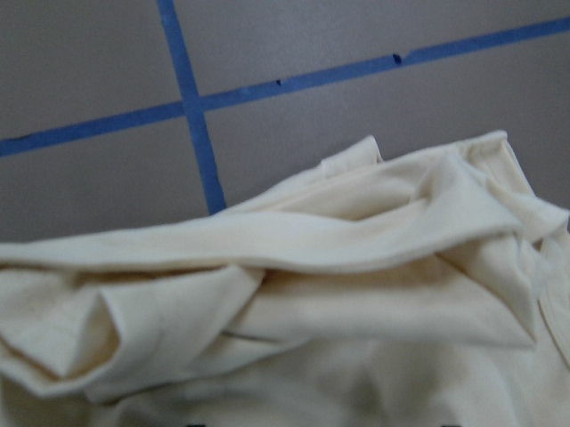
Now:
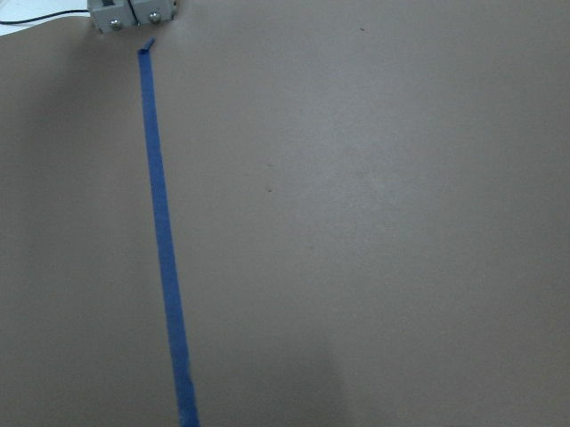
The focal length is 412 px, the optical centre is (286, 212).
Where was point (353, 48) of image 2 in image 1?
out of view
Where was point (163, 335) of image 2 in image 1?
out of view
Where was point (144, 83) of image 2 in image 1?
out of view
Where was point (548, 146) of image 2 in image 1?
out of view
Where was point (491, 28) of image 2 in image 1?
out of view
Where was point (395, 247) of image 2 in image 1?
out of view
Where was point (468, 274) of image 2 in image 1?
out of view
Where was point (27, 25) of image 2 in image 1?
out of view
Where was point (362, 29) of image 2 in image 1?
out of view
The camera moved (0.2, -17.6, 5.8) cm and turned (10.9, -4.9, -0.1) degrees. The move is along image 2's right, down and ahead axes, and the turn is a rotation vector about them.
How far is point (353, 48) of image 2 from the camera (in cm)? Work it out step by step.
Same point in image 1: out of view, so can't triangulate
Depth ≈ 34.3 cm
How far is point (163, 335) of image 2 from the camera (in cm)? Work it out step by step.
Same point in image 1: out of view, so can't triangulate
Depth ≈ 23.8 cm
